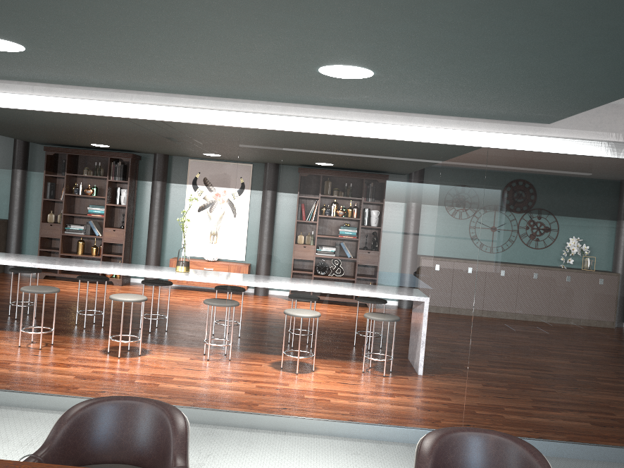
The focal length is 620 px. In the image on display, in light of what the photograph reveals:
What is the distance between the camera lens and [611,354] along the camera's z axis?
3936mm

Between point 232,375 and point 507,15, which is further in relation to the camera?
point 232,375

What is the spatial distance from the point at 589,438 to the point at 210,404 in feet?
8.07

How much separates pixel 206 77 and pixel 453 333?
215 centimetres

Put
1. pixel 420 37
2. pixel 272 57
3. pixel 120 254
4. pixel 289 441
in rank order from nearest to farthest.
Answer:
pixel 420 37, pixel 272 57, pixel 289 441, pixel 120 254

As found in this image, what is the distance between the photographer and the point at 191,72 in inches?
121

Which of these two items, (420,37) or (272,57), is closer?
(420,37)

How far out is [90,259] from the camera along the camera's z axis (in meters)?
9.72

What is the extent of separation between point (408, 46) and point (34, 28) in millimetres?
1468

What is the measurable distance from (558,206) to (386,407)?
1648 mm

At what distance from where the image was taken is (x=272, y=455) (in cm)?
356

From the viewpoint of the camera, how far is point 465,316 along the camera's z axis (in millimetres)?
3926

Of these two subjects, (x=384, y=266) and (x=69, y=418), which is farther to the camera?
(x=384, y=266)

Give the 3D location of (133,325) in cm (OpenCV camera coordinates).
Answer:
(-190, 98, 663)

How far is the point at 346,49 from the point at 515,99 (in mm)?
1109

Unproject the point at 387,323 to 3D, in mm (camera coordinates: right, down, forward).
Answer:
(469, 561, 3933)

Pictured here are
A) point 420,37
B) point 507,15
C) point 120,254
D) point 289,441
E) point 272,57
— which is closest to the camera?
point 507,15

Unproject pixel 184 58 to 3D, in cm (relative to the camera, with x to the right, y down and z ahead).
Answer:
(-57, -78, 276)

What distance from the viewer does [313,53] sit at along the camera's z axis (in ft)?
8.15

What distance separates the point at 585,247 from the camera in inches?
154

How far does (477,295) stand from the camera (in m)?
3.92

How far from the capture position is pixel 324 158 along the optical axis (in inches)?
153

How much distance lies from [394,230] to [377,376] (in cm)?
92
